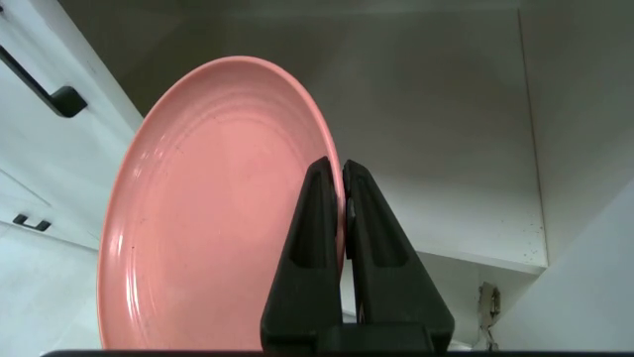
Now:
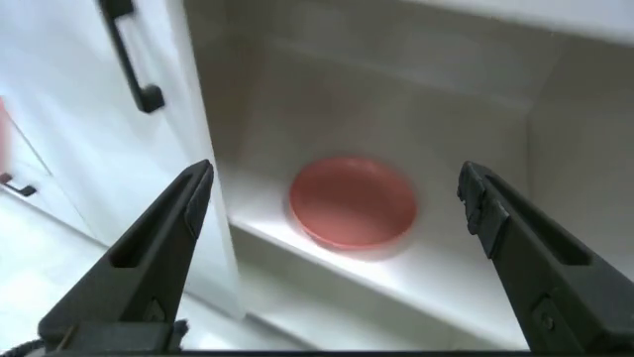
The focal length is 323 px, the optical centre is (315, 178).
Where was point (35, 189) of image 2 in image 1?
[49, 223]
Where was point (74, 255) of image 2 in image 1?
hidden
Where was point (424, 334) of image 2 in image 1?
[454, 277]
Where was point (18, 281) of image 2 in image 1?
[66, 308]
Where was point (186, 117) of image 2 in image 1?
[110, 110]
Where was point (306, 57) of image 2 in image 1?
[267, 20]
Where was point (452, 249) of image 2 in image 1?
[448, 181]
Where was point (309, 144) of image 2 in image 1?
hidden
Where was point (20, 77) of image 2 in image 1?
out of view
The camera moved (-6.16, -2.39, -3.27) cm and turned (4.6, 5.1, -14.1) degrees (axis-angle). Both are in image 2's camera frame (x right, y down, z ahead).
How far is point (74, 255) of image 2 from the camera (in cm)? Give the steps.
Same point in image 1: hidden, so can't triangulate
Depth ≈ 79.5 cm
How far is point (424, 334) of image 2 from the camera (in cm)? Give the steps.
Same point in image 1: (454, 277)
Lens distortion: small
Without the rotation = (454, 277) rotated by (-4.6, -5.1, 14.1) degrees = (394, 330)
Disparity in x = 394 - 424 = -30 px
Pixels from centre = 394 - 315 = 79 px
Depth = (focal length * move right - pixels from centre * move ahead) / disparity = (323 * (-6.16) - 79 * (-3.27)) / (-30) = (-1989.68 - (-258.33)) / (-30) = -1731.35 / (-30) = 57.7 cm
